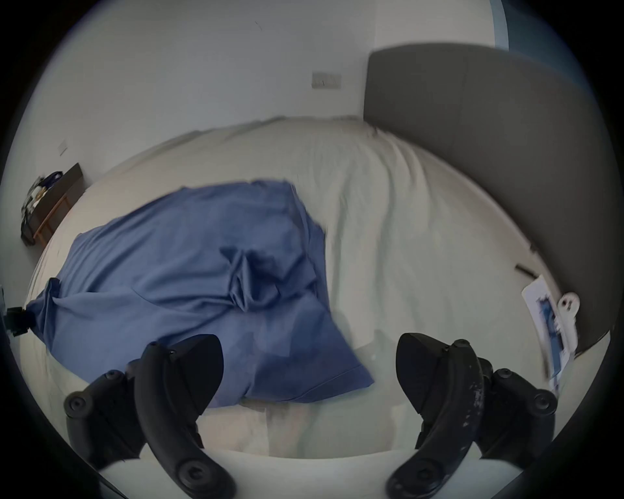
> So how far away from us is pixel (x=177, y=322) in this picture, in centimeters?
17.6 cm.
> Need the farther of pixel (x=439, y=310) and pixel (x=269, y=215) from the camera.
Pixel (x=269, y=215).
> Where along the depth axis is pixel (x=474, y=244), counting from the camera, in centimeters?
23.7 cm.
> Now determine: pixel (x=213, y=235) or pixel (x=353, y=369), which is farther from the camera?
Pixel (x=213, y=235).
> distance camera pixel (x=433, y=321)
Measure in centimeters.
16.0 cm.
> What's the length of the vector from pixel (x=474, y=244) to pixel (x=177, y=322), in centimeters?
45.9 cm.
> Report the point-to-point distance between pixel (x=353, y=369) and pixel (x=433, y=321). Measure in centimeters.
9.9 cm.
